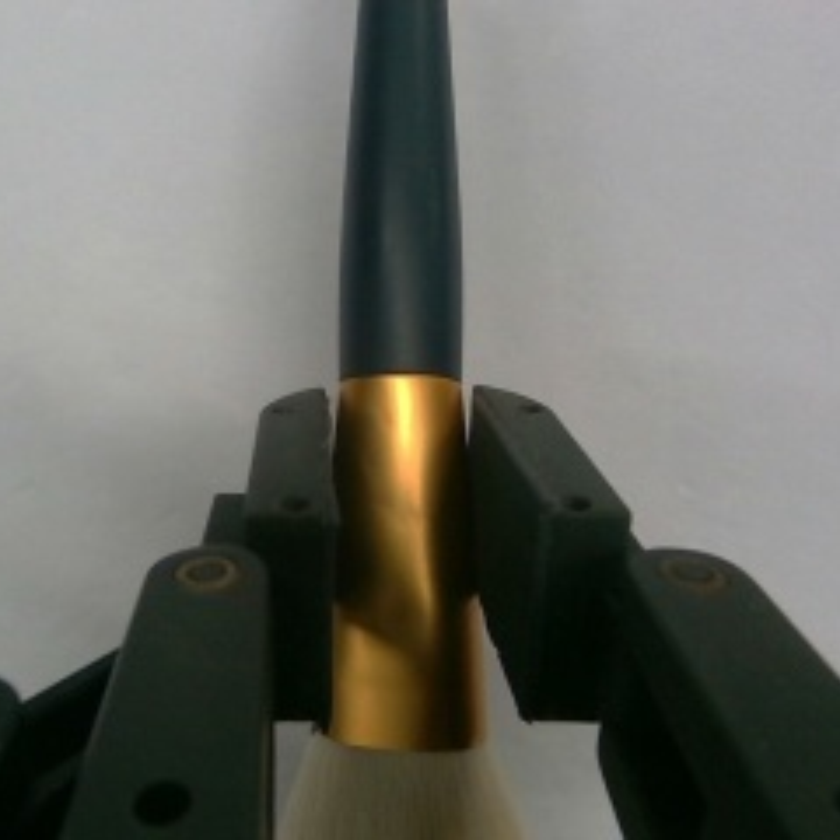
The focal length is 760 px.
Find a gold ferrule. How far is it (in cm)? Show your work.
Location: (407, 691)
Opposite edges: (406, 376), (406, 747)
Size in the image = 747 - 376 = 371 px
Physical size ≈ 4.2 cm
Depth = focal length · physical size / size in the image = 760 · 4.2 / 371 = 8.6 cm
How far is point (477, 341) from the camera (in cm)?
14.3
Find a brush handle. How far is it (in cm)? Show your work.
Location: (397, 250)
Opposite edges: (348, 189), (456, 189)
Size in the image = 456 - 348 = 108 px
Physical size ≈ 1.4 cm
Depth = focal length · physical size / size in the image = 760 · 1.4 / 108 = 9.9 cm
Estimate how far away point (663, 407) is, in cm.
13.9
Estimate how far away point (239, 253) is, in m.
0.147
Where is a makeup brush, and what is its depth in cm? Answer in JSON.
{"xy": [397, 778], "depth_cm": 8.3}
